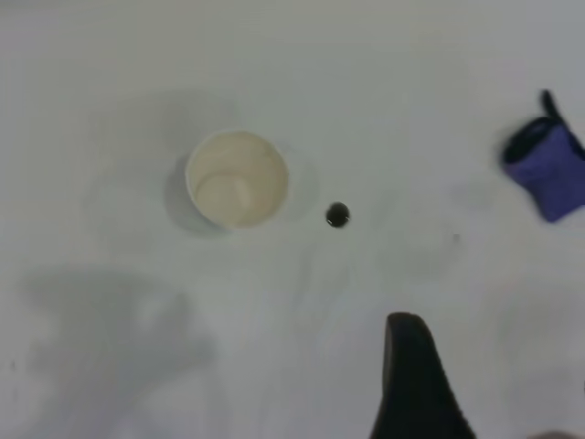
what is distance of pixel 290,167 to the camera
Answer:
Estimated at 62.1 cm.
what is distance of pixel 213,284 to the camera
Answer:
Estimated at 58.4 cm.
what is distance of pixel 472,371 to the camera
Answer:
Estimated at 64.5 cm.
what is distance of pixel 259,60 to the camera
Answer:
Estimated at 62.8 cm.
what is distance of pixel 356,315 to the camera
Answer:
Estimated at 61.8 cm.
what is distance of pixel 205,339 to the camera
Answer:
Estimated at 57.4 cm.
